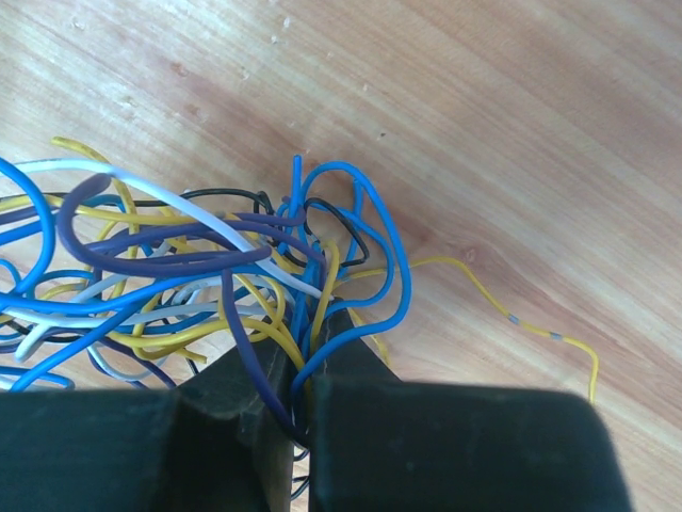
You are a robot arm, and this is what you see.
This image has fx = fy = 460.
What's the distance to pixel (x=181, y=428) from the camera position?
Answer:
38 mm.
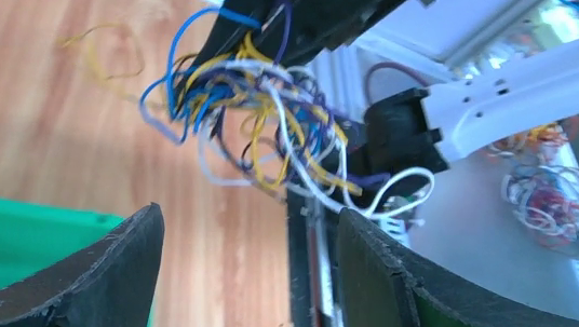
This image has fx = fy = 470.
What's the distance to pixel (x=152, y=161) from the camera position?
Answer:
451 mm.
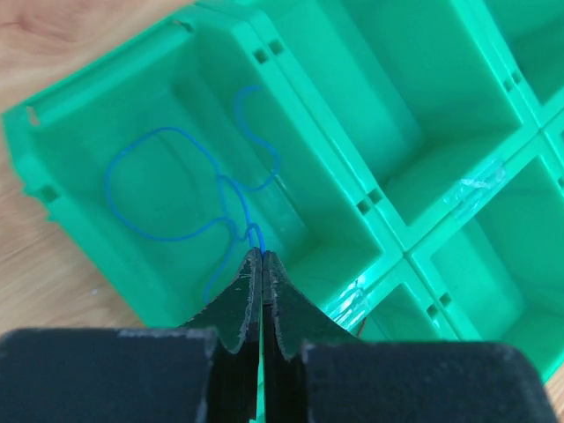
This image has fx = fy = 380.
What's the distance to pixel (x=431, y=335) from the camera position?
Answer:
216 mm.
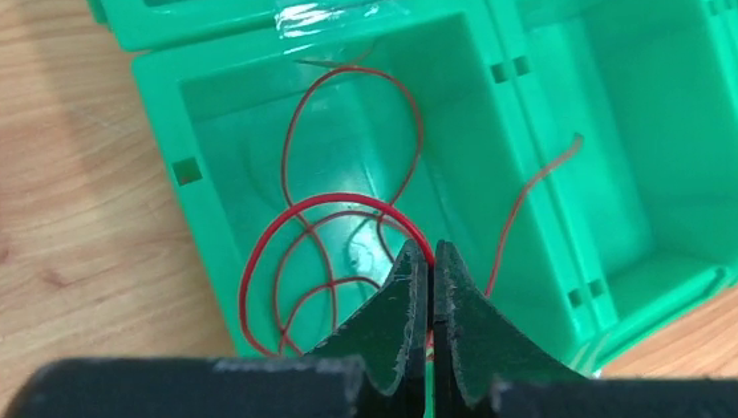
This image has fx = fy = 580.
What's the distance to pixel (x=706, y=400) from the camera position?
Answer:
32 mm.
